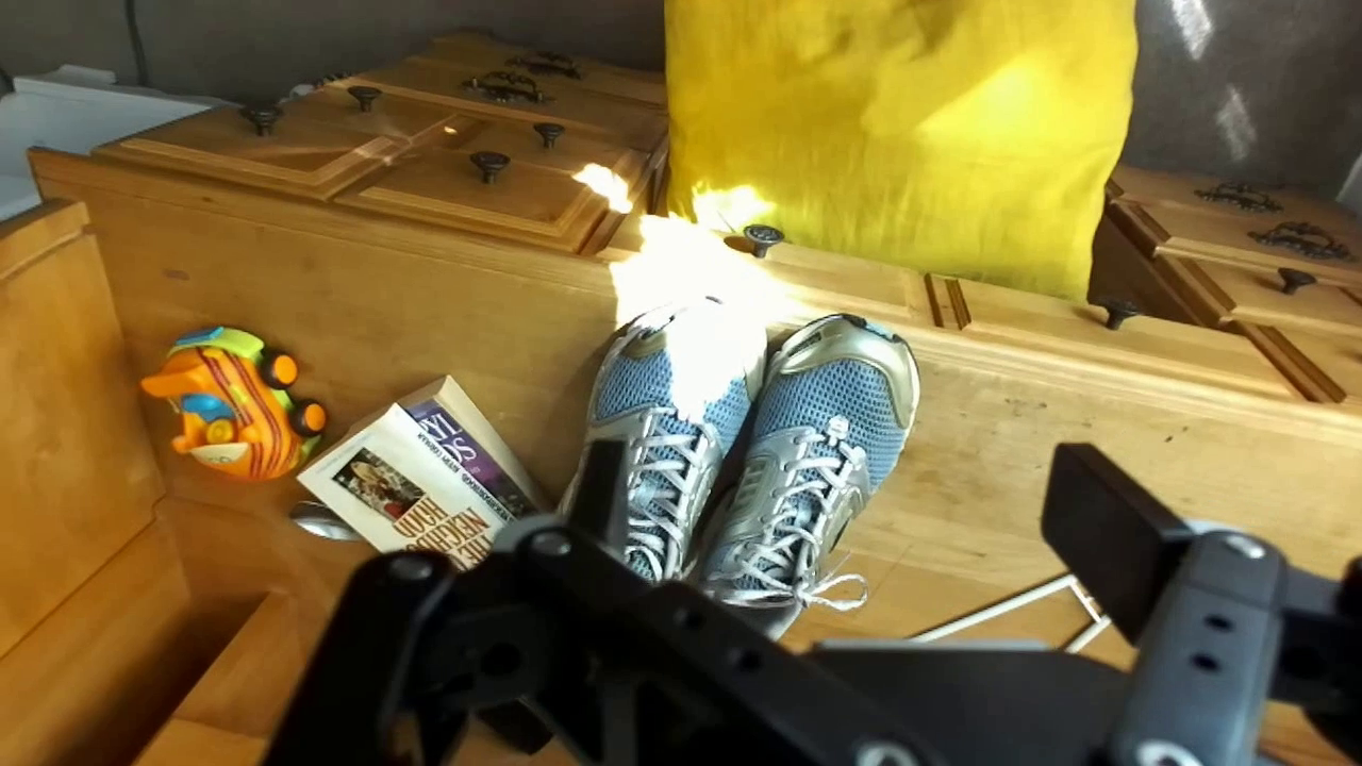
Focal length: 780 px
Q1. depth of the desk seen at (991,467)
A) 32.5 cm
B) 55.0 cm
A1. B

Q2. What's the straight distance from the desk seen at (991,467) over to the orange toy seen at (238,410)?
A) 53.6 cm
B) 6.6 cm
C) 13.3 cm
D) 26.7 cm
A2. A

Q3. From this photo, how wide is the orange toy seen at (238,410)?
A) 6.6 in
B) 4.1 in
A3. B

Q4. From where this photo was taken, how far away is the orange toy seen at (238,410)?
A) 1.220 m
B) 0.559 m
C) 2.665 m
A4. B

